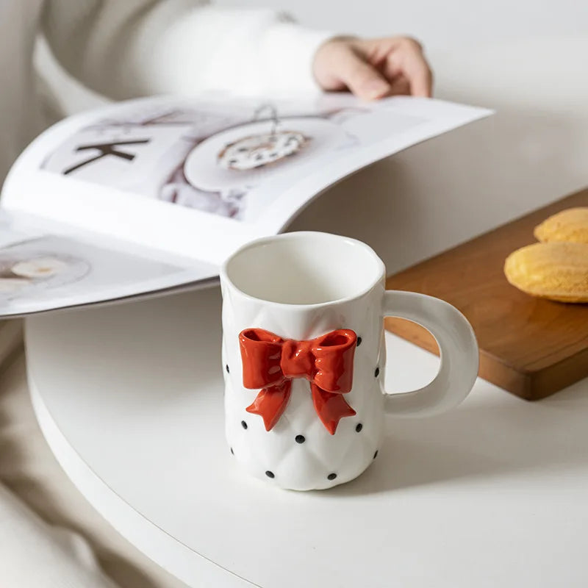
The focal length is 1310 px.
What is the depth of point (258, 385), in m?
0.63
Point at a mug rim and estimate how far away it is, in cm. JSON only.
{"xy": [300, 235], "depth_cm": 68.2}
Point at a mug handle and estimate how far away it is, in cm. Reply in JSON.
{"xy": [448, 349], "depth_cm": 66.6}
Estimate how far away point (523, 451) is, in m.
0.69
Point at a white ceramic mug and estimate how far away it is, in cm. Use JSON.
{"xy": [322, 358], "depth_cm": 61.9}
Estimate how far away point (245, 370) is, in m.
0.63
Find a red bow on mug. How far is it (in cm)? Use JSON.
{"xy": [293, 364], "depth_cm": 62.3}
